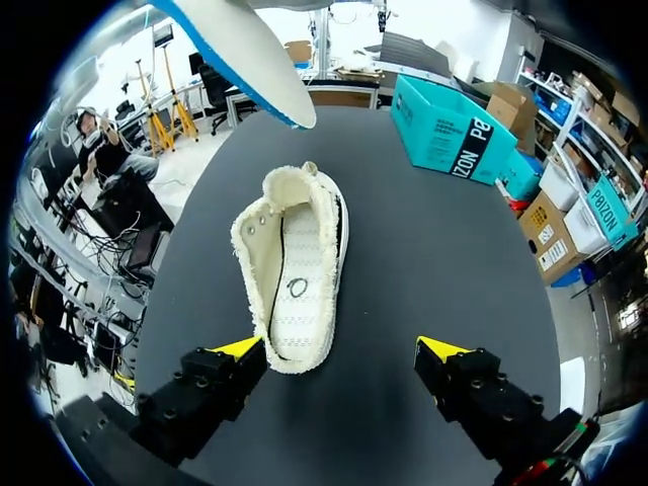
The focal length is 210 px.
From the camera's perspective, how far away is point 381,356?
21.3cm

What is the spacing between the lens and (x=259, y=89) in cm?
7.2

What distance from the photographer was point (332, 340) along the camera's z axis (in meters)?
0.215

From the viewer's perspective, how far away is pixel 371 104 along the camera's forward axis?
1.128 m

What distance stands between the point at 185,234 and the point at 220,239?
76mm

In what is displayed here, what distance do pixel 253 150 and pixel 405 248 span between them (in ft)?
1.266

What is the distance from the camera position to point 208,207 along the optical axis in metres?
0.315

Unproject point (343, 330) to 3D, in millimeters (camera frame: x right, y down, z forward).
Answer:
(7, 81, 227)

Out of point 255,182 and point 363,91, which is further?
point 363,91

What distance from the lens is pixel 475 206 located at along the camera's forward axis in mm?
355

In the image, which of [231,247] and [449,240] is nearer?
[231,247]

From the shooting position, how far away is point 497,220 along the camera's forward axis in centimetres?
34.3

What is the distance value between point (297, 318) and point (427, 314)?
156 millimetres

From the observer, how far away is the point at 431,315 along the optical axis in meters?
0.240

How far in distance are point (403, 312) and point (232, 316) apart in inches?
8.07

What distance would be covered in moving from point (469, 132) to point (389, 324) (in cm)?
37.9

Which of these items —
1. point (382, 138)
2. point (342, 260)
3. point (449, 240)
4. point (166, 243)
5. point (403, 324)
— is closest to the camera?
point (403, 324)

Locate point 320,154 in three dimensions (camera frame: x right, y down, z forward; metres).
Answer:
(-0.036, -0.212, 0.400)

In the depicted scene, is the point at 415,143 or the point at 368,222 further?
the point at 415,143

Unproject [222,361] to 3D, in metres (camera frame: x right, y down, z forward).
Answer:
(-0.044, 0.039, 0.065)

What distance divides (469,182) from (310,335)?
1.486 ft

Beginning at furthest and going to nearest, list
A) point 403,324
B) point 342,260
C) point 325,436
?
point 342,260 → point 403,324 → point 325,436

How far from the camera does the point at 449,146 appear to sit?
33.9cm
